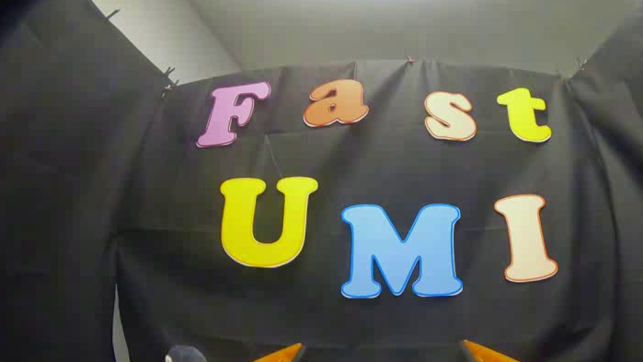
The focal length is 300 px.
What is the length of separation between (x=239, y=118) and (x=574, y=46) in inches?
99.40

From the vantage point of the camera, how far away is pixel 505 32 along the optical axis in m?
1.75

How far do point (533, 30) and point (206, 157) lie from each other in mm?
2402

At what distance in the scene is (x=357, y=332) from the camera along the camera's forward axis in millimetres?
786

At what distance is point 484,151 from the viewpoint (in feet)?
3.02

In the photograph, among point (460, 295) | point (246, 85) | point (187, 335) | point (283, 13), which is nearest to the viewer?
point (460, 295)

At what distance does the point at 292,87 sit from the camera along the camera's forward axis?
122.7 cm

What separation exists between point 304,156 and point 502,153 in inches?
27.08

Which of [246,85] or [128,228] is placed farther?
[246,85]

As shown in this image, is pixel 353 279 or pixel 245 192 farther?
pixel 245 192

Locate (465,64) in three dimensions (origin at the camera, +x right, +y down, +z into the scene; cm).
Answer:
(59.1, -62.2, 113.7)

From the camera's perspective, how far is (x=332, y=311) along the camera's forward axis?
0.83m

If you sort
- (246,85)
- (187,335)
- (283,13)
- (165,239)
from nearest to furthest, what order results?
(187,335) → (165,239) → (246,85) → (283,13)

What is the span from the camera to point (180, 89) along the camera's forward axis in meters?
1.36

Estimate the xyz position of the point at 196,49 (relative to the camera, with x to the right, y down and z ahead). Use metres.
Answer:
(-1.011, -1.189, 1.989)

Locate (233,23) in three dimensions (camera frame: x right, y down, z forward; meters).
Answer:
(-0.802, -1.517, 2.119)

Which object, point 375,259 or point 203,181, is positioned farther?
point 203,181

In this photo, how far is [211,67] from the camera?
2204mm

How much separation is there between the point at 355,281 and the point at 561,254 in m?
0.67

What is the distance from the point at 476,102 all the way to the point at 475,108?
0.04 metres

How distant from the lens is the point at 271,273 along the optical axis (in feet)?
3.00

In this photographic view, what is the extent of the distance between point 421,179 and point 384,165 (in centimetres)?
13.3

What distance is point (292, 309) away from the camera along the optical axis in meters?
0.85
